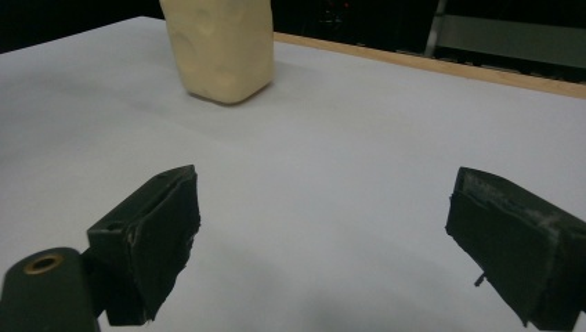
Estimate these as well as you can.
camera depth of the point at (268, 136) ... 26 centimetres
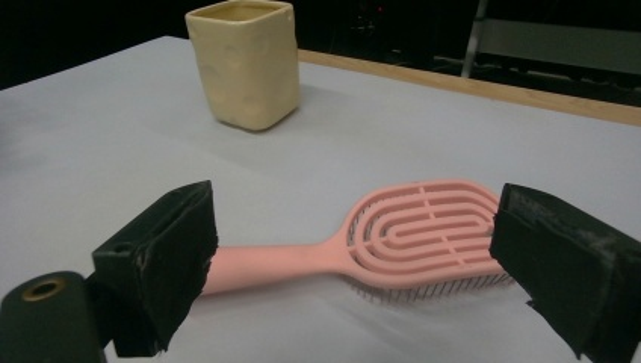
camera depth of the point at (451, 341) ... 18 centimetres
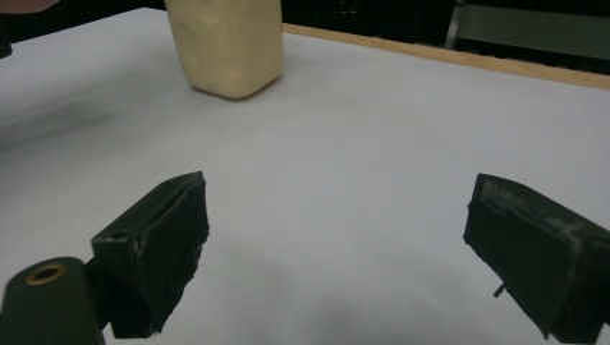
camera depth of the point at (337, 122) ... 27 centimetres
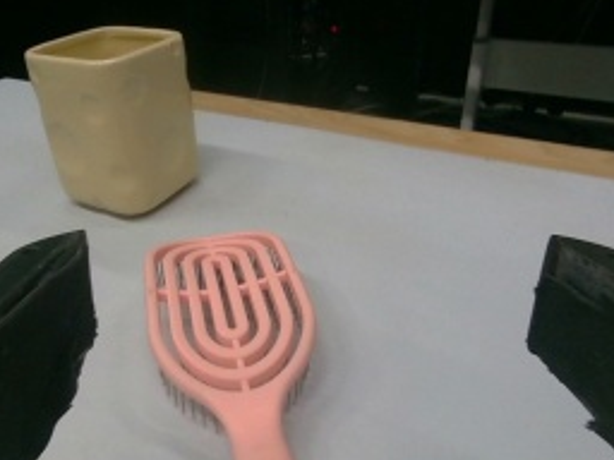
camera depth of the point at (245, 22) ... 157 centimetres
